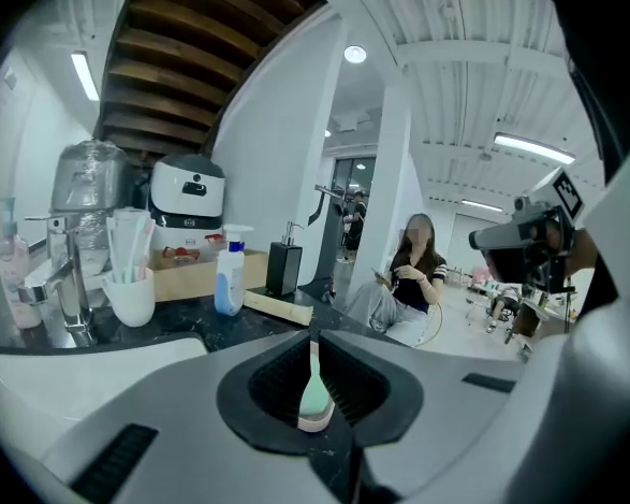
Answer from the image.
Point (400, 157) is how far from the camera? Tell me briefly.
Approximately 119.3cm.

Determine whether the soap near (313, 399) is positioned at a distance of less than 11cm from the camera. Write 1 for yes and 0 for no.
0

What's the depth of point (230, 199) in this frame? Tell me briefly.
I'd estimate 125.1cm.

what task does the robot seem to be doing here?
It seems to be handling an item on a dark bathroom-style counter next to a sink.

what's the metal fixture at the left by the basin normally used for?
It's a faucet, used to run water into the sink.

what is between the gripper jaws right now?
a mint green and pale pink brush-like object

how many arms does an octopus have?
An octopus has eight arms.

